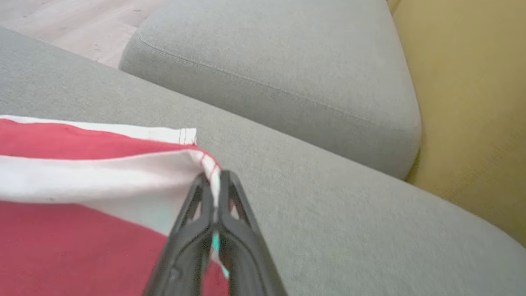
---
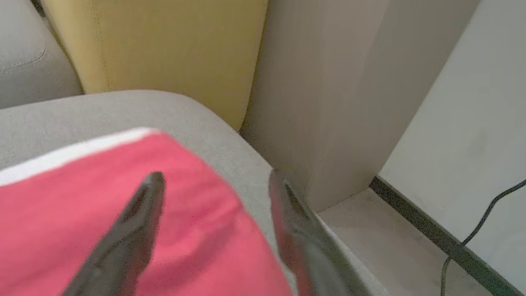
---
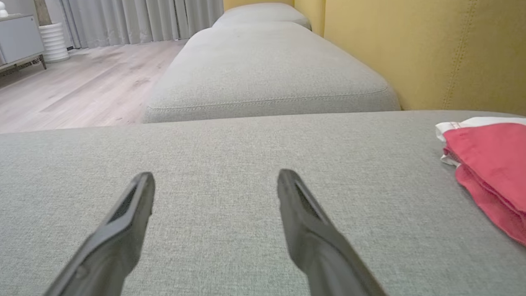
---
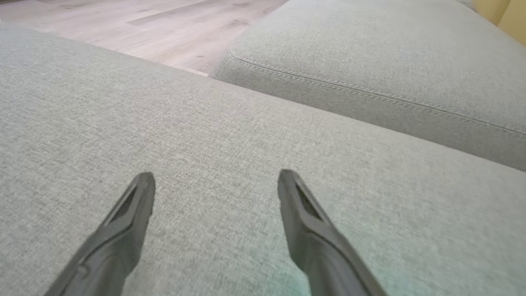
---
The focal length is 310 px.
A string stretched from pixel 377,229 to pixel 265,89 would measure 0.319 m.
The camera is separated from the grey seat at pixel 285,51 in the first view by 0.566 m.
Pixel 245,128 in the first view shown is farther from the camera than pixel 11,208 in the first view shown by 0.209 m.
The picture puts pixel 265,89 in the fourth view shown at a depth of 0.433 m.
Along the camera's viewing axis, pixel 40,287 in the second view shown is 0.155 m out.
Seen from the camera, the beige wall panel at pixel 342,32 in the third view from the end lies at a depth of 0.466 m.
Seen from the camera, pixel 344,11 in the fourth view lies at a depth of 0.619 m.
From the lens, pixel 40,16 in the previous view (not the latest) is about 2.750 m away.
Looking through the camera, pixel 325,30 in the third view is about 1.523 m away.
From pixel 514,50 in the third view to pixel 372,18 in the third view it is 0.424 m.
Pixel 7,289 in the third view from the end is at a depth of 0.149 m.
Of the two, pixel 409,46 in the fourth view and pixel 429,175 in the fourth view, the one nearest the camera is pixel 429,175 in the fourth view.
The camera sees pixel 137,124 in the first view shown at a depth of 0.301 m.
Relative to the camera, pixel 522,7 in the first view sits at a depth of 0.511 m.
